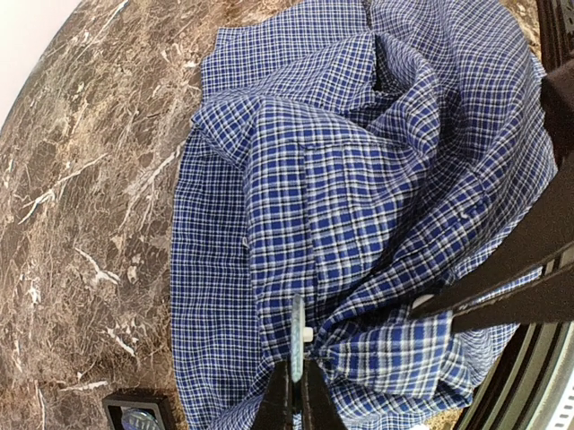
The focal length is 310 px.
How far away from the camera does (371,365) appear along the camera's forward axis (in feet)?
0.310

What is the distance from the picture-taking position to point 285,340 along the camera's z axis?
0.393 feet

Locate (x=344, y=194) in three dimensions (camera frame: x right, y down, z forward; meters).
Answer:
(0.028, -0.009, 0.134)

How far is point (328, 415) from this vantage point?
0.062 metres

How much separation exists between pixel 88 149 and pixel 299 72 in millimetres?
246

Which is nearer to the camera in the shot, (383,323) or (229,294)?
(383,323)

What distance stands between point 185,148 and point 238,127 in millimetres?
119

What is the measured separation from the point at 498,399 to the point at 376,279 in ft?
0.755

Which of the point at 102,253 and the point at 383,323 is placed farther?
the point at 102,253

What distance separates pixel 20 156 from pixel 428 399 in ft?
1.636

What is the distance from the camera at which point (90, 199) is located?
0.932ft

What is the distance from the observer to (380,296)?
0.367 ft

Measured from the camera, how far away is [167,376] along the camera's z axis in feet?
0.791

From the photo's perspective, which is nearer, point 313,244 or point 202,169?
point 313,244

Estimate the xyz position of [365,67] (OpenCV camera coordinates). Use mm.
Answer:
(63, -109, 206)

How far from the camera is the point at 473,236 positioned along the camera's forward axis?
114mm

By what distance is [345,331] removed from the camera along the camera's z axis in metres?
0.110

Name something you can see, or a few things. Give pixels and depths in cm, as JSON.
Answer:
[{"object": "brooch", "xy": [297, 336], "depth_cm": 8.7}, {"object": "garment", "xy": [359, 188], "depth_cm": 13.5}]
